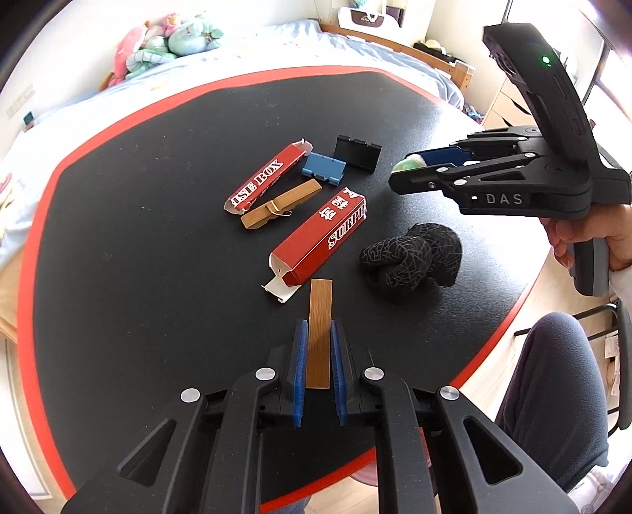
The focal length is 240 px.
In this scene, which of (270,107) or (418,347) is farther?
(270,107)

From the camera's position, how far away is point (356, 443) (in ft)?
0.341

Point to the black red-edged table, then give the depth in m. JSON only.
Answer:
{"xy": [158, 301], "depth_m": 0.130}

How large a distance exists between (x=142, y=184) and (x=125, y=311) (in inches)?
4.99

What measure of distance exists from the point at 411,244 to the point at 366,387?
0.077m

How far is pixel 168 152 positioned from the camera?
0.199 m

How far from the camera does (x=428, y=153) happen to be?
169 mm

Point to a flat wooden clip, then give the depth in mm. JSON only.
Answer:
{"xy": [319, 334], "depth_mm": 123}

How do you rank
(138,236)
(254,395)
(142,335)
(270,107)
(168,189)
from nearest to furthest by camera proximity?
(254,395), (142,335), (138,236), (168,189), (270,107)

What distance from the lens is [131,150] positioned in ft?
0.665

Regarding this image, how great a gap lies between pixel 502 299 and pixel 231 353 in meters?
0.199

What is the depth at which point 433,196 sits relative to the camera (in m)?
0.197

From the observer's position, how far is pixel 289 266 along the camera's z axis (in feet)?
0.440

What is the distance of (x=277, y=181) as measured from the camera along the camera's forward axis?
185 millimetres

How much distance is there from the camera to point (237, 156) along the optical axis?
0.650ft

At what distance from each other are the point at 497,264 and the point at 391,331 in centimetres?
12.3

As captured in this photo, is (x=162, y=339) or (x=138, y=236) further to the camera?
(x=138, y=236)

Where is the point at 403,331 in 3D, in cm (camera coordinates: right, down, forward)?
(5.1, 3.8, 13.7)

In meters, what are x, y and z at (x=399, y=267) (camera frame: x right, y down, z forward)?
(0.043, 0.000, 0.124)
